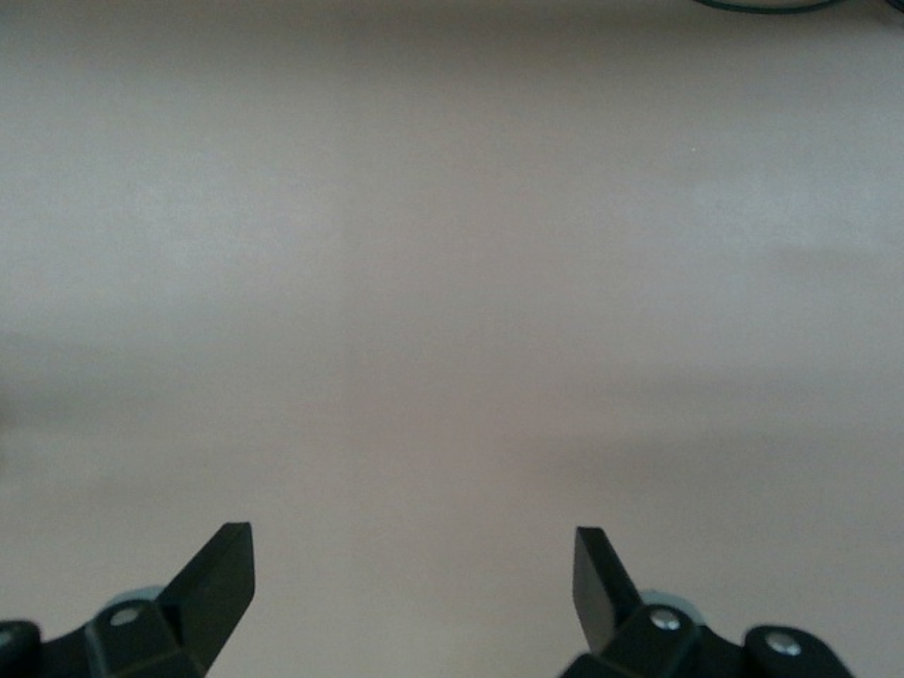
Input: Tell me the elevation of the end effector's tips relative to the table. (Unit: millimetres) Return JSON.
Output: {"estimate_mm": 408}
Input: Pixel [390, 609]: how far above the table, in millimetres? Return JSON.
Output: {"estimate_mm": 0}
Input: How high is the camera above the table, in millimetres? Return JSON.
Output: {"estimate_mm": 564}
